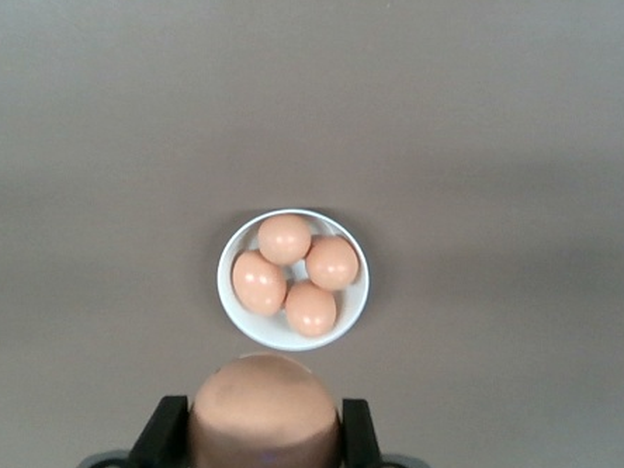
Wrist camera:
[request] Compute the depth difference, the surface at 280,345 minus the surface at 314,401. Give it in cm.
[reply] 29.2 centimetres.
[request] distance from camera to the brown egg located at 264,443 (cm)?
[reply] 14.6 centimetres.
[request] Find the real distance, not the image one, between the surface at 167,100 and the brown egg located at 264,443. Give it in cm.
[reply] 34.6 centimetres.
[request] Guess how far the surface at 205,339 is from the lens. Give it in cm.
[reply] 50.0 centimetres.
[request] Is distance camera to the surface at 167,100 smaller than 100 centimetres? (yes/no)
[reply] Yes.
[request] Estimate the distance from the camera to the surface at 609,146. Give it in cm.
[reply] 44.3 centimetres.
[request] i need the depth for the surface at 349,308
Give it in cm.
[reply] 44.6 centimetres.
